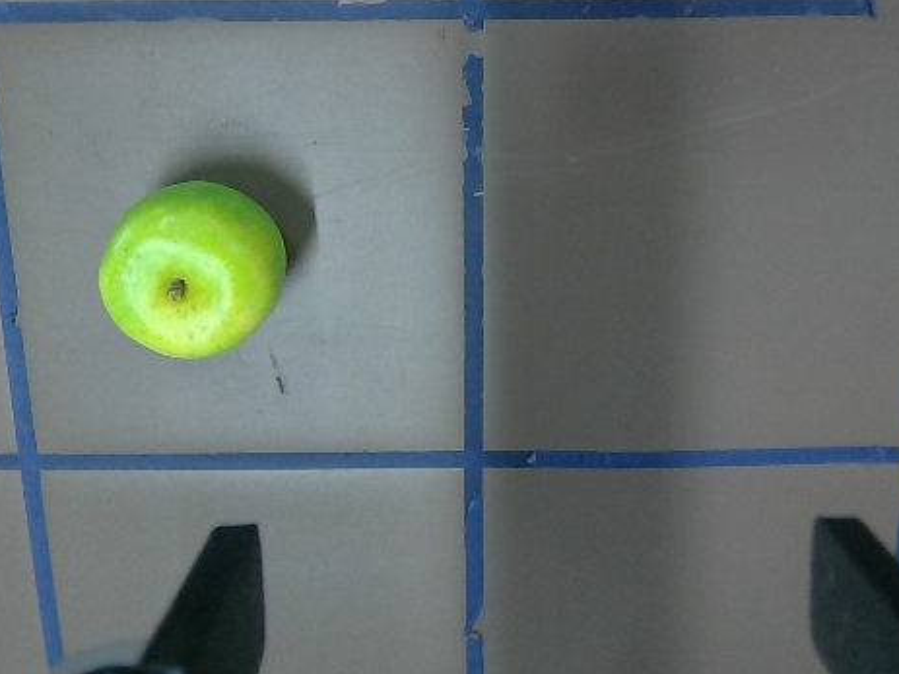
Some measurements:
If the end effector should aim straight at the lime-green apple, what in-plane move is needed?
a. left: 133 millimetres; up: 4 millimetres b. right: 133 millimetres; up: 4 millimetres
a.
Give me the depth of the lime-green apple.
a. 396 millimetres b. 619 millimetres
a.
